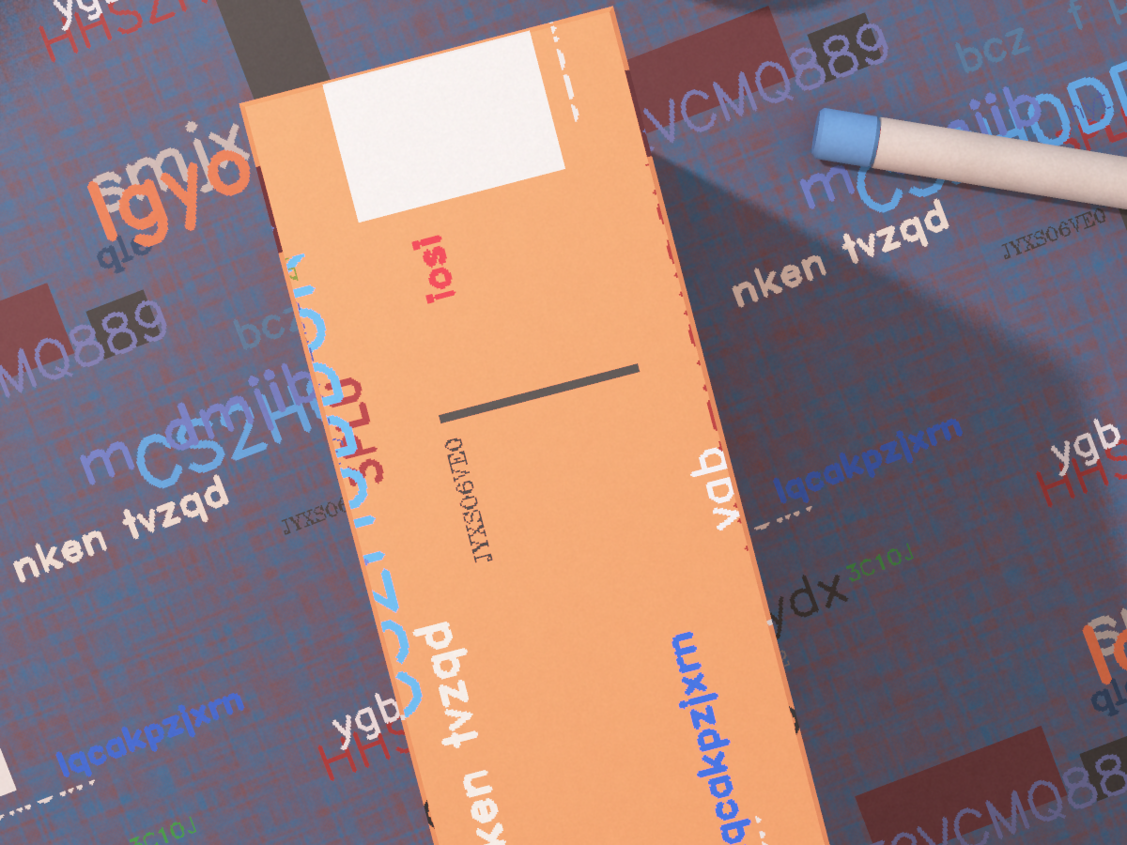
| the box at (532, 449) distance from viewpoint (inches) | 15.8 |
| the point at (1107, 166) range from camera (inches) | 23.9 |
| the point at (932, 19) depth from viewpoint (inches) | 24.3 |
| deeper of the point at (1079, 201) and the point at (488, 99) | point at (1079, 201) |
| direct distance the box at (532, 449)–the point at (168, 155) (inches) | 9.6 |
